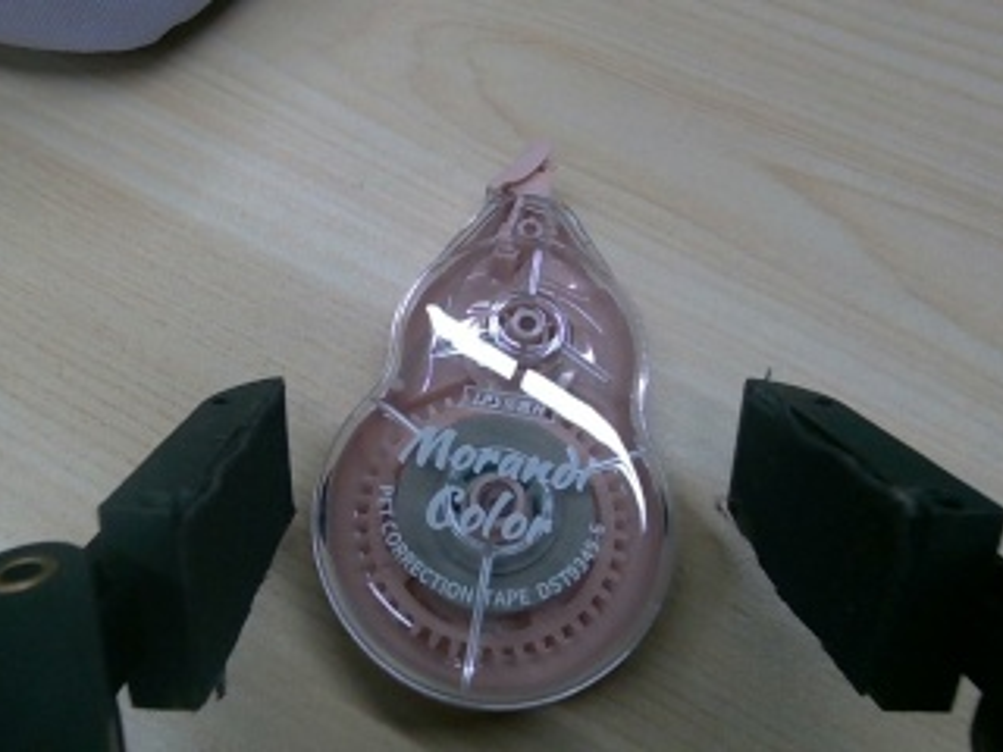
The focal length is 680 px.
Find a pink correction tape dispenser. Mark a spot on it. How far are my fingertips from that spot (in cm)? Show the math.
Where the fingertips would meet: pixel (507, 415), depth ≈ 11.2 cm
Pink correction tape dispenser: pixel (493, 515), depth ≈ 9.4 cm
Forward = object depth - fingertip depth = 9.4 - 11.2 = -1.8 cm
Right of the fingertips ≈ -0.3 cm
Down from the fingertips ≈ 1.3 cm
Distance = sqrt(forward^2 + right^2 + down^2) = sqrt((-1.8)^2 + (-0.3)^2 + 1.3^2) = 2.2 cm
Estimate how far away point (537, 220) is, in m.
0.117
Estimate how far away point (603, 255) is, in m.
0.131
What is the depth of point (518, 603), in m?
0.092
